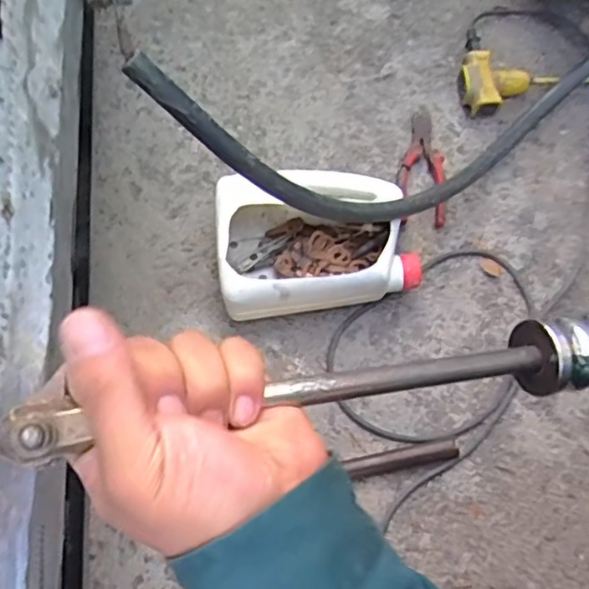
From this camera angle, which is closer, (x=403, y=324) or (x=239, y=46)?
(x=403, y=324)

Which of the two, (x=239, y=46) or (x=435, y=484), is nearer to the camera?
(x=435, y=484)

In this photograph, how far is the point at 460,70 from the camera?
2.731 ft

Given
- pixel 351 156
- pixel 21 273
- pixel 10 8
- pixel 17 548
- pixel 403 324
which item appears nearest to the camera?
pixel 17 548

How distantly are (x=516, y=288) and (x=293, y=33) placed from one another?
0.49 m

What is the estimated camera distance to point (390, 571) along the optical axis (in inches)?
9.98

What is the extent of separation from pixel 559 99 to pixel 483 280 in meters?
0.28

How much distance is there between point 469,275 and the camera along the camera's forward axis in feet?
2.50

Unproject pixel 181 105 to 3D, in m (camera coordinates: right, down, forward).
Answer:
(-0.094, -0.156, 0.506)

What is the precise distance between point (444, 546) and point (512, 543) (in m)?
0.07

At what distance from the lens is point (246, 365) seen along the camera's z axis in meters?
0.27

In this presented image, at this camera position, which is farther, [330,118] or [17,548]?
[330,118]

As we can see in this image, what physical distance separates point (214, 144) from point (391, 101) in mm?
398

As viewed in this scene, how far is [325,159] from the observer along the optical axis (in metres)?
0.83

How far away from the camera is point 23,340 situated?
11.30 inches

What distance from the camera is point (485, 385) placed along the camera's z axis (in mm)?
711

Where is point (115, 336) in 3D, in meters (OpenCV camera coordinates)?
(-0.066, 0.016, 0.226)

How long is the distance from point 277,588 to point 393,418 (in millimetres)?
505

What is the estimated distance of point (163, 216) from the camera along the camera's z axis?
2.655 ft

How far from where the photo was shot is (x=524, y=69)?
2.779ft

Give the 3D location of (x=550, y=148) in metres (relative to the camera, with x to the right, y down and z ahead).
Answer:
(0.340, -0.194, 0.811)

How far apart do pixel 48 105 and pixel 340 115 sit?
559 mm

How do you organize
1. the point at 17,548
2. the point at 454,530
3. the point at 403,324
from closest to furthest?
the point at 17,548
the point at 454,530
the point at 403,324
